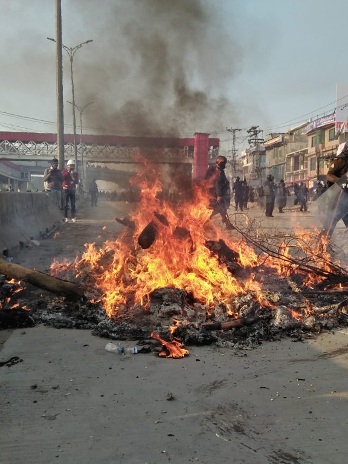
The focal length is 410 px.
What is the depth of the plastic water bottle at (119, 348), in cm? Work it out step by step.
Endpoints: (104, 346), (138, 352)
Actual size ≈ 28.6 cm
Size in the image = √((138 − 104)² + (352 − 346)²) = 35 px
Depth = focal length × actual size / size in the image = 410 × 28.6 / 35 = 335.0 cm
